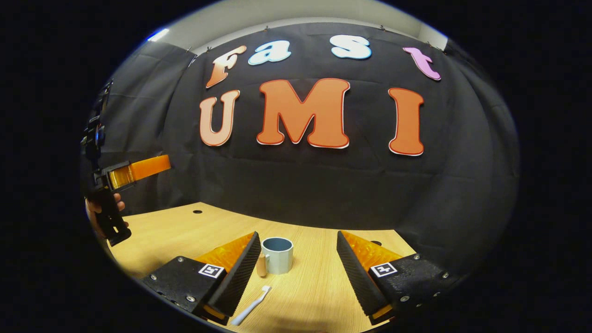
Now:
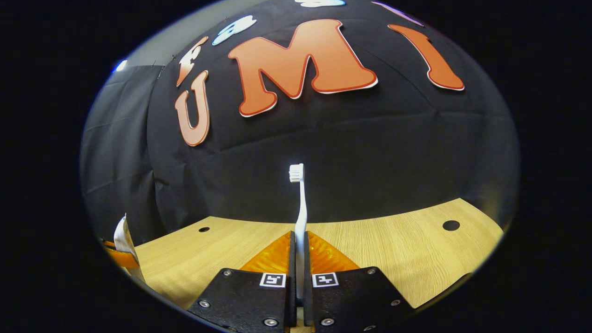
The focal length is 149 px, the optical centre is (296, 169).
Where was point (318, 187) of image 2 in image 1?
[291, 199]
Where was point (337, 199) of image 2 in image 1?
[301, 209]
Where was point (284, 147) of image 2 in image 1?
[277, 170]
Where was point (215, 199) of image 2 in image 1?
[212, 189]
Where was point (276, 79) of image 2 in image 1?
[287, 125]
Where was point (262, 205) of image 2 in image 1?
[249, 204]
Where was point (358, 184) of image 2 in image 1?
[317, 202]
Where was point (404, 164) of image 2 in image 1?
[349, 195]
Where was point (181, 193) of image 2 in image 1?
[181, 179]
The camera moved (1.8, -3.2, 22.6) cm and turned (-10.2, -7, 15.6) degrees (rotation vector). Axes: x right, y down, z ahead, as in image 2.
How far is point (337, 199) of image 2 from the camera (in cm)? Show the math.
Same point in image 1: (301, 209)
Lens distortion: too large to triangulate
Estimated depth ≈ 39.6 cm
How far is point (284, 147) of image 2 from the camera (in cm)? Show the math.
Same point in image 1: (277, 170)
Lens distortion: small
With the camera's turn undone = (277, 170) rotated by (10.2, 7, -15.6) degrees = (292, 146)
Disparity in x = 292 - 284 = 8 px, too small to triangulate
Estimated depth ≈ 38.7 cm
